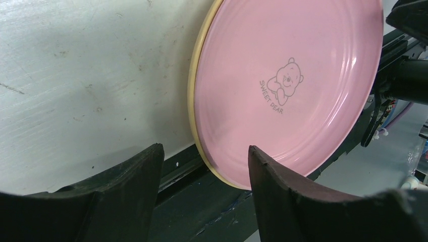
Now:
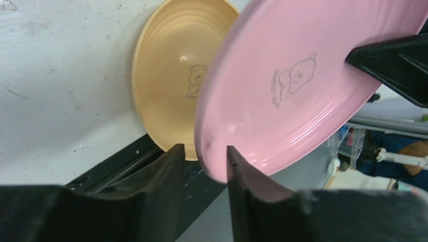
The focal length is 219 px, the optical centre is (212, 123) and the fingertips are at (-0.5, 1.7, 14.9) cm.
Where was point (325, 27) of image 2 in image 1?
out of view
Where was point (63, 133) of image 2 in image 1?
[77, 144]
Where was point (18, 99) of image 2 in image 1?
[11, 95]
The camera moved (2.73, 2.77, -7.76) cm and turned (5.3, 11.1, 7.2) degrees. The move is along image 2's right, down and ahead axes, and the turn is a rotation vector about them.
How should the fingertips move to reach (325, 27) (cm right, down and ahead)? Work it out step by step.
In image 1: out of view, so can't triangulate
Estimated depth ≈ 15.1 cm
Right of the camera = (x - centre x) × depth / focal length = (325 - 212) × 15.1 / 219 = 7.8 cm
Down from the camera = (y - centre y) × depth / focal length = (27 - 123) × 15.1 / 219 = -6.6 cm
Offset = (right, down, depth) - fingertips = (7.8, -6.6, 15.1) - (-0.5, 1.7, 14.9) = (8.3, -8.3, 0.2) cm
Would the fingertips close on that exact spot? no
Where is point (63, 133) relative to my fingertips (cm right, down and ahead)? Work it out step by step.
In image 1: (77, 144)
Lens distortion: small
With the camera's turn undone = (77, 144) rotated by (-5.3, -11.1, -7.2) degrees = (12, 193)
Shift in y = 193 - 133 = 60 px
Pixels from centre = 193 - 123 = 70 px
Depth = (focal length × move down - pixels from centre × move ahead) / shift = (219 × 2.77 - 70 × (-7.76)) / 60 = (606.63 - (-543.2)) / 60 = 1149.83 / 60 = 19.2 cm
Right of the camera ≈ -13.2 cm
Down from the camera ≈ 0.8 cm
Offset = (right, down, depth) - fingertips = (-13.2, 0.8, 19.2) - (-0.5, 1.7, 14.9) = (-12.7, -0.9, 4.3) cm
Would the fingertips close on that exact spot? no
